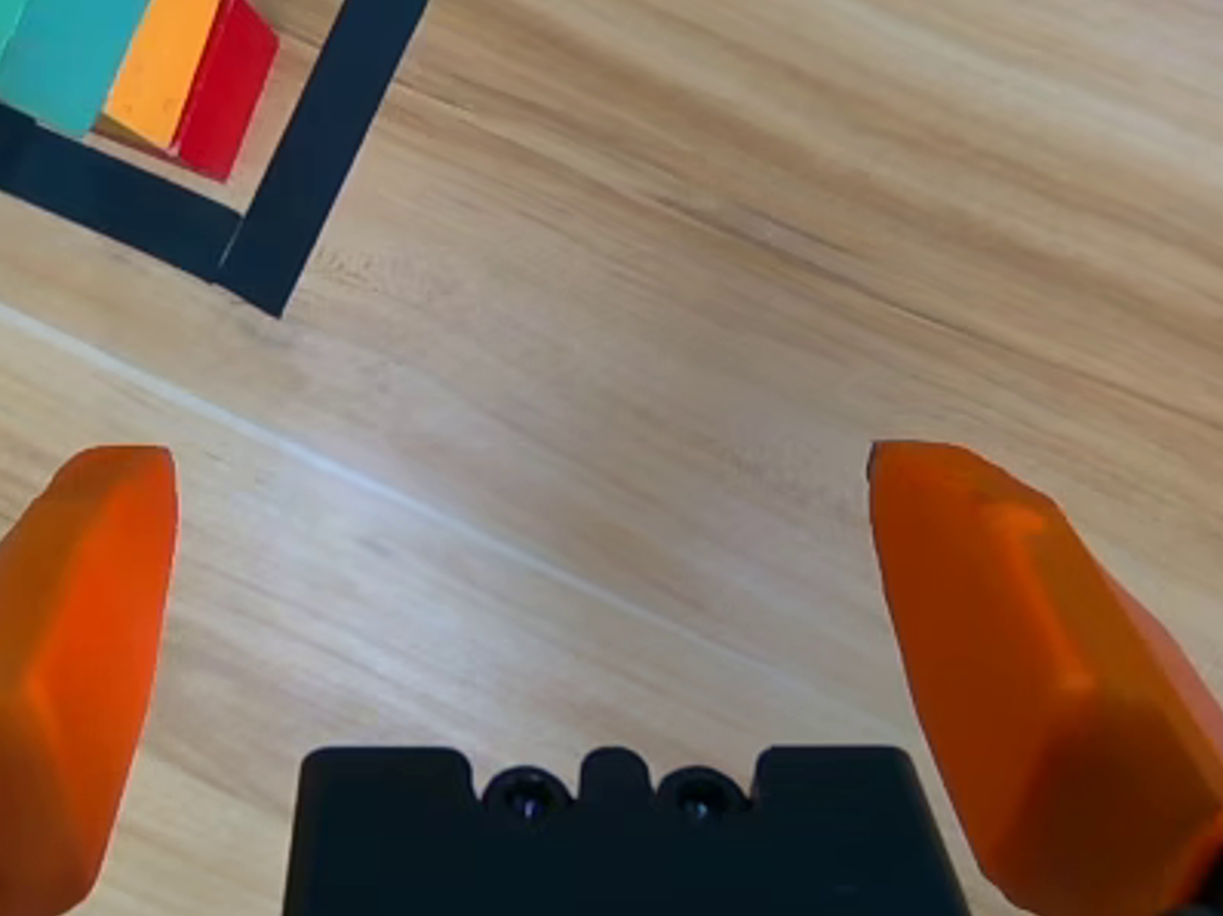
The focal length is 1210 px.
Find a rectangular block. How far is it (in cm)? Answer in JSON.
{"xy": [241, 53], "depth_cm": 28.5}
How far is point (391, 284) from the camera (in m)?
0.311
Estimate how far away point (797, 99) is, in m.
0.302
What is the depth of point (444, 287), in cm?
31.0
